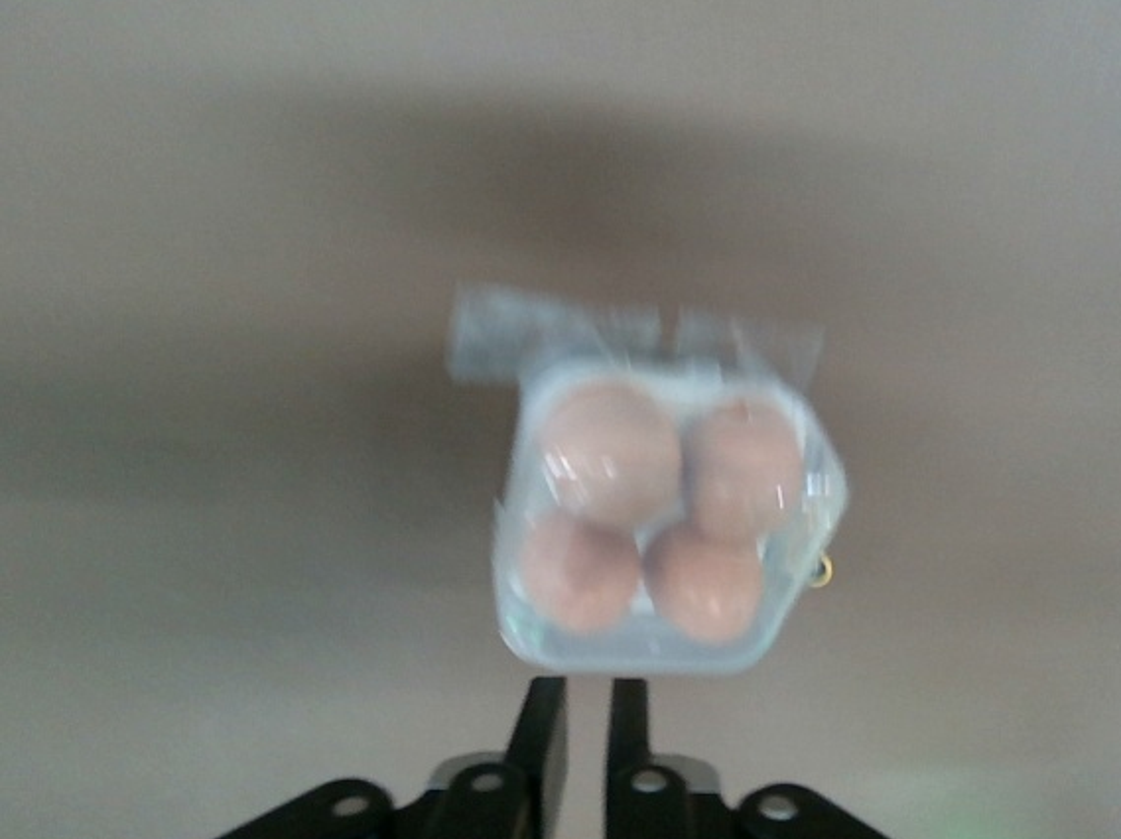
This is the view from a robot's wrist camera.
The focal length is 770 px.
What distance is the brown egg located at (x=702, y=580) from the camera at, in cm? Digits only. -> 24.7
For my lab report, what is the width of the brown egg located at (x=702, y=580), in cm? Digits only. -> 4.1
